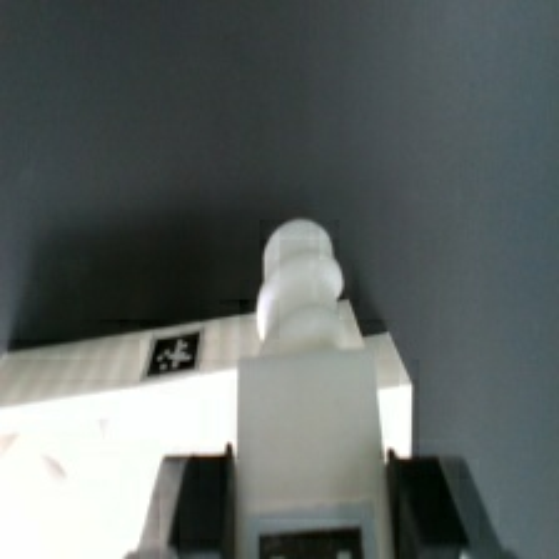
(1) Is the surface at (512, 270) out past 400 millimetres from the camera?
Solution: No.
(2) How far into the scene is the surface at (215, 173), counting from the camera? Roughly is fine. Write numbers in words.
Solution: One hundred seventy-six millimetres.
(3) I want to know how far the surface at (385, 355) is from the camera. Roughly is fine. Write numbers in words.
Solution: One hundred eighty-five millimetres.
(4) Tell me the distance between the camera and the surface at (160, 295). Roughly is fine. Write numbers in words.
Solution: One hundred eighty-five millimetres.
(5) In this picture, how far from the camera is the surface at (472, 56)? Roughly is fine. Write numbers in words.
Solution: One hundred seventy-five millimetres.
